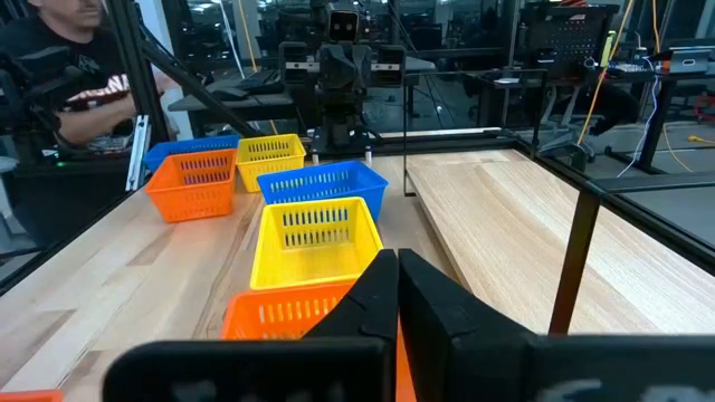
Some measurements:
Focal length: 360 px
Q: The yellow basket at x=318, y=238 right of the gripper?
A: no
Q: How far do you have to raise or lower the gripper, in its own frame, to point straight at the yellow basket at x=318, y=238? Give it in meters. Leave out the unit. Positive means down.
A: 0.134
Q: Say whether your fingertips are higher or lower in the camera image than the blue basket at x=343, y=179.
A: lower
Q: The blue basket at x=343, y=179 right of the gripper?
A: no
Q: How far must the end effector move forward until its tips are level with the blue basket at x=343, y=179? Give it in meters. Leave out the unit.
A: 0.396
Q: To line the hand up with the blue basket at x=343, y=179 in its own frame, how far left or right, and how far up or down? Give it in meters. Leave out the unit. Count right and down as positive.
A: (-0.039, 0.093)
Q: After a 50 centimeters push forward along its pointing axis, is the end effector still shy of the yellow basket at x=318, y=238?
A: no
